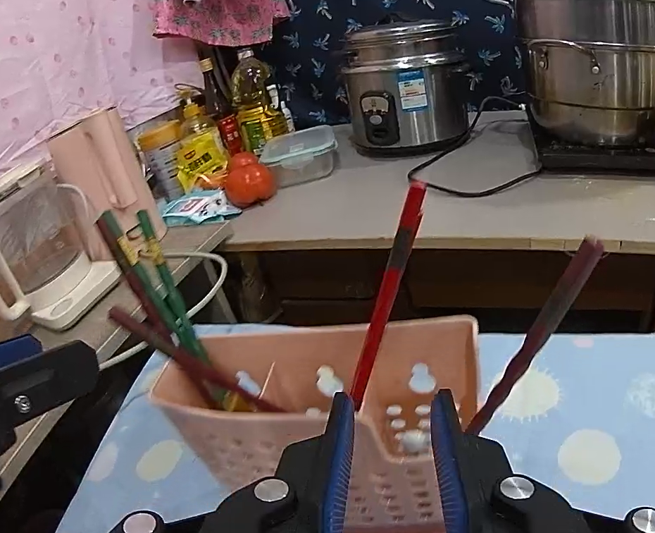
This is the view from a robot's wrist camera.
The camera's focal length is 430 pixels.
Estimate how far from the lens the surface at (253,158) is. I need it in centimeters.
Looks like 85.8 centimeters.
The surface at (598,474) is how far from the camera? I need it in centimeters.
About 24.4 centimeters from the camera.
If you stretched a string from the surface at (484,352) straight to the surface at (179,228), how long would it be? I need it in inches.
They're about 21.3 inches apart.
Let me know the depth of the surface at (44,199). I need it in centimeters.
Its depth is about 52.1 centimeters.
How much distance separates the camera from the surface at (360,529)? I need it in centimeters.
About 25.5 centimeters.
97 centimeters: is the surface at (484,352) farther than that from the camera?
no
